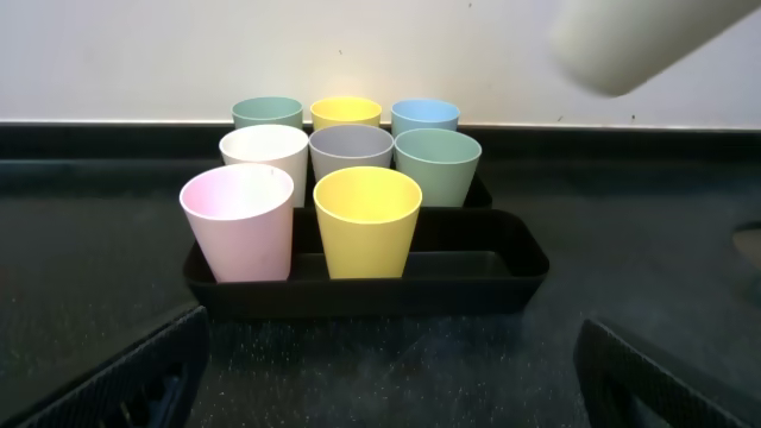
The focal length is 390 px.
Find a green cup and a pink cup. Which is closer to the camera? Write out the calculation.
Green cup: at (436, 165), depth ≈ 33.4 cm
Pink cup: at (238, 220), depth ≈ 24.2 cm
Comparison: 24.2 < 33.4
Answer: pink cup
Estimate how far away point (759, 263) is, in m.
0.371
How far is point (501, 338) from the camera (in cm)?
28.7
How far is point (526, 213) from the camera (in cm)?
43.8
